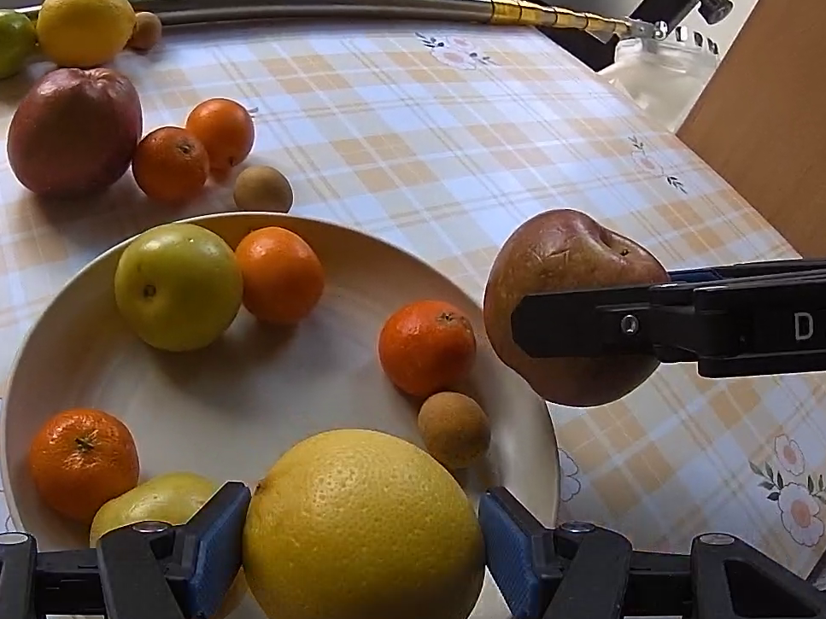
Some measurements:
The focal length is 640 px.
Can I get the width of the green apple at <177, 283>?
A) 0.047 m B) 0.090 m
A)
The lemon at <362, 546> or the green apple at <177, 283>: which one is nearer the camera?
A) the lemon B) the green apple
A)
